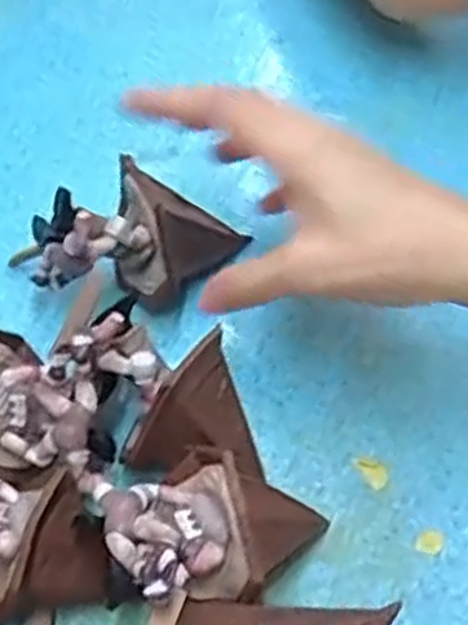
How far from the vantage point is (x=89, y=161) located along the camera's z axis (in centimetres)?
45.9

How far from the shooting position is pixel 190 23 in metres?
0.524

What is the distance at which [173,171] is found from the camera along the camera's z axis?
46.5cm

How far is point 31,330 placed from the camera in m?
0.400

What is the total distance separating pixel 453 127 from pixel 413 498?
22.7cm

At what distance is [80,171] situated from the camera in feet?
1.488

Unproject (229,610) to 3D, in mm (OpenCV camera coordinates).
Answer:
(-1, 106, 288)

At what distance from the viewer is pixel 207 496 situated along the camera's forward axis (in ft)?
1.037

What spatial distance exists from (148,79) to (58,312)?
16.2cm

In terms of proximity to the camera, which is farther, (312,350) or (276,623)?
(312,350)

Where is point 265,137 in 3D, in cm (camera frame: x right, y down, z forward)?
(1.1, -6.6, 33.8)

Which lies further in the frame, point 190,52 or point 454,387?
point 190,52

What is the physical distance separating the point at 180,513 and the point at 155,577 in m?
0.044

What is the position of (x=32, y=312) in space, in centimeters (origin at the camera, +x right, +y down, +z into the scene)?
(-9.9, 0.0, 40.7)

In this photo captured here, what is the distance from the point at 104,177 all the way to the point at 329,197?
0.537ft

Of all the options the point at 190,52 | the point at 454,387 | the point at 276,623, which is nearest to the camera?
the point at 276,623

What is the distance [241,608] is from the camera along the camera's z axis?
0.949 feet

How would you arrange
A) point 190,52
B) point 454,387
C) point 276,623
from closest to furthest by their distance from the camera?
1. point 276,623
2. point 454,387
3. point 190,52

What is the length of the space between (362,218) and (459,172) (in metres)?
0.192

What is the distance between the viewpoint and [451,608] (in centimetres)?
33.9

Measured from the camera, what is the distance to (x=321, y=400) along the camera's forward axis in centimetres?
38.9

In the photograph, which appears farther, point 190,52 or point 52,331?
point 190,52

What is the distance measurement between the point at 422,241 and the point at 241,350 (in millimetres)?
116
